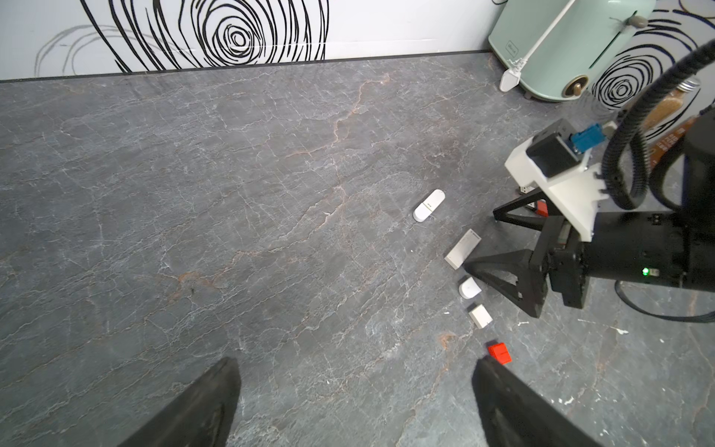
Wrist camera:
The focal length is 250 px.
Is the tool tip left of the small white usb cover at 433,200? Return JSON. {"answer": true}
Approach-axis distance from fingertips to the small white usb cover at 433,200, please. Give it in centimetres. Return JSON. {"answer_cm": 24.2}
